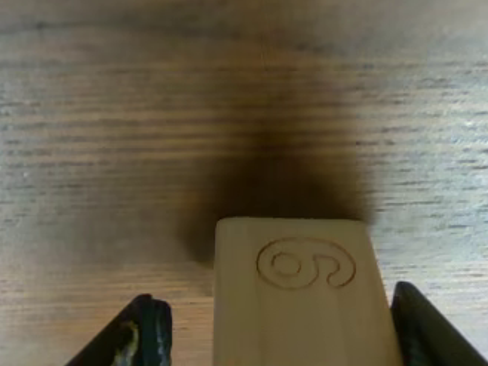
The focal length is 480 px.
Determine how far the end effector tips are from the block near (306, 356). 0.025 metres
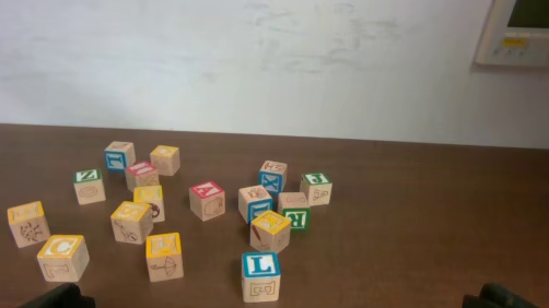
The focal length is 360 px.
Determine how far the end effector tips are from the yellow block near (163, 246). 0.247 metres
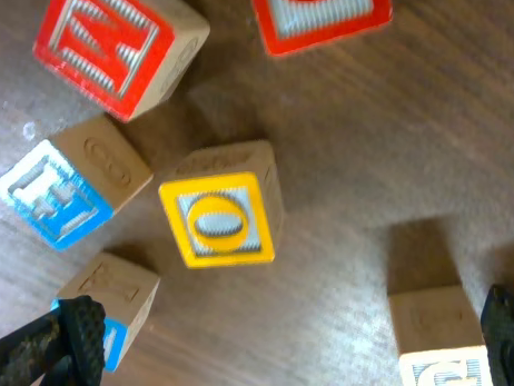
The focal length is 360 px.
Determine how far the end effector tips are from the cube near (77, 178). 0.072 metres
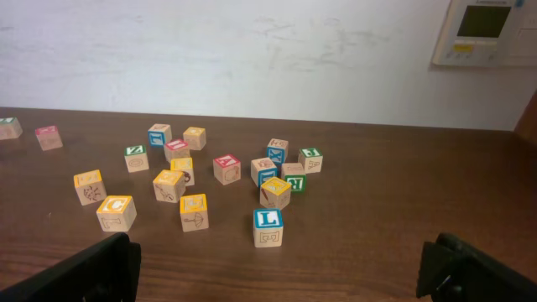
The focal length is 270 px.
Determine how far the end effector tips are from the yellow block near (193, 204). 0.247 metres
